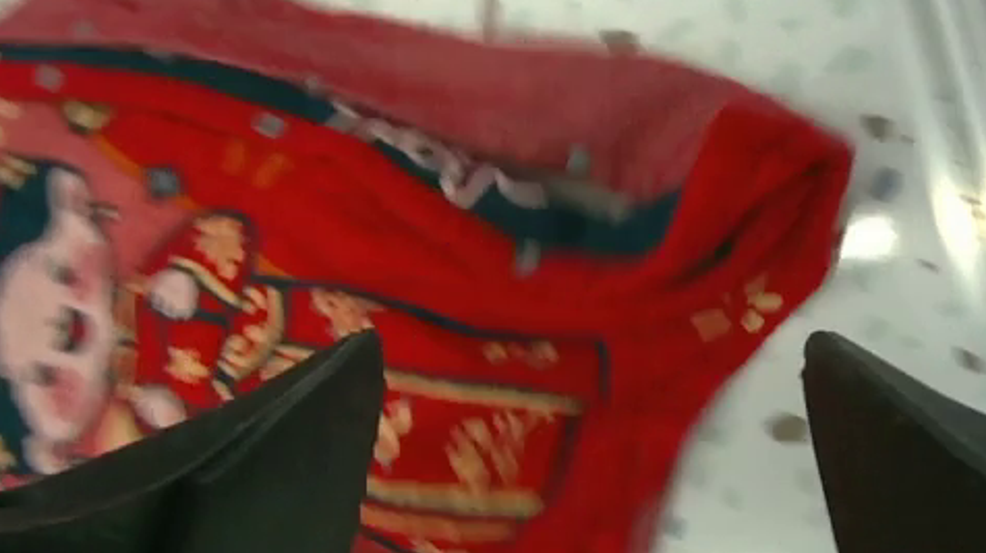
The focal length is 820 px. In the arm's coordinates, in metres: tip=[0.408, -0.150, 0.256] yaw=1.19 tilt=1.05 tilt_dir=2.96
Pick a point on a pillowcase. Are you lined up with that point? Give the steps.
Pillowcase: pixel (336, 204)
Where the gripper would land if lowered straight down: (769, 364)
Gap right in the image ≈ -0.176 m
Gap up in the image ≈ 0.069 m
Image right, in the arm's axes = (cos(yaw), sin(yaw)) = (cos(1.19), sin(1.19)) = (0.372, 0.928)
Image up, in the arm's axes = (-sin(yaw), cos(yaw)) = (-0.928, 0.372)
Move = gap right × image right + gap up × image up = -0.176 × (0.372, 0.928) + 0.069 × (-0.928, 0.372) = (-0.130, -0.138) m
New position = tip + move = (0.408, -0.150) + (-0.130, -0.138) = (0.278, -0.288) m
Distance to move = √((-0.130)² + (-0.138)²) = 0.190 m
Lined up (within 0.02 m)? 0.190 ≥ 0.02, so no
